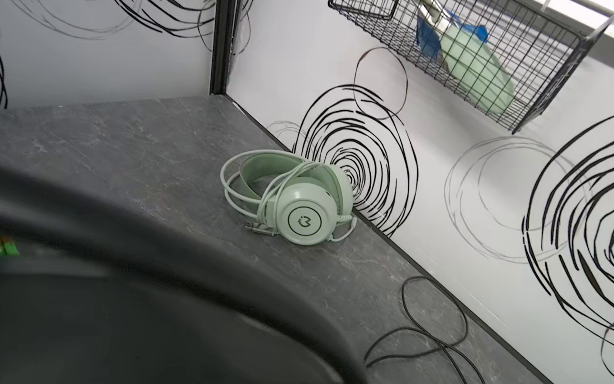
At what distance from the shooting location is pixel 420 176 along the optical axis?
0.580 m

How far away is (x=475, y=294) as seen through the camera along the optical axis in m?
0.537

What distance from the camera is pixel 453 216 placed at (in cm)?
54.5

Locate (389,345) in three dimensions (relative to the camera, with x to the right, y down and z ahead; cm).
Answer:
(11.8, 20.4, 42.6)

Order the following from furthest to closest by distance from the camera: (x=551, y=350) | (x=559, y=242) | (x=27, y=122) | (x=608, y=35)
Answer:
(x=27, y=122) > (x=551, y=350) > (x=559, y=242) > (x=608, y=35)

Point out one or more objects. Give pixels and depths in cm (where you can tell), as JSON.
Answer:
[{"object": "mint-green headphones", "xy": [307, 216], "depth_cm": 48.4}, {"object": "black cable", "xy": [454, 359]}, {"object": "headband", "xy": [266, 166], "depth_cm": 62.1}]

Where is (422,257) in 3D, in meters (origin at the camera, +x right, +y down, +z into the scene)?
(0.230, 0.123, 0.601)

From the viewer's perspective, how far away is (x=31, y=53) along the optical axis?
0.632m

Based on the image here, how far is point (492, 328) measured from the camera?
523mm

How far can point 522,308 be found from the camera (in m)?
0.486

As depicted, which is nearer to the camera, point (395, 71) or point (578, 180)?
point (578, 180)

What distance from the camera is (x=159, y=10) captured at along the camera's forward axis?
72.6 cm

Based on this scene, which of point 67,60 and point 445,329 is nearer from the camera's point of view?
point 445,329

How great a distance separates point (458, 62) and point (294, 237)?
316 mm

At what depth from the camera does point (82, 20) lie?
0.654 meters

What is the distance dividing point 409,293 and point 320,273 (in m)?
0.157

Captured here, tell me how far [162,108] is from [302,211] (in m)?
0.420

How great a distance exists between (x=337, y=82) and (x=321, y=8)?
0.428 ft
